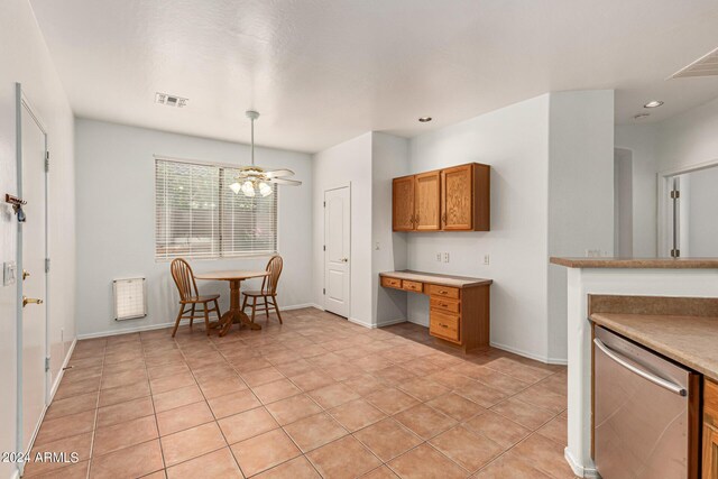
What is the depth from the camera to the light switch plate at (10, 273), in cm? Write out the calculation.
Edges: (9, 261), (9, 285)
True size across the view ≈ 12.3 cm
Size in the image = 285 − 261 = 24 px
Focal length ≈ 340 px
Depth = focal length × true size / size in the image = 340 × 12.3 / 24 = 174.2 cm
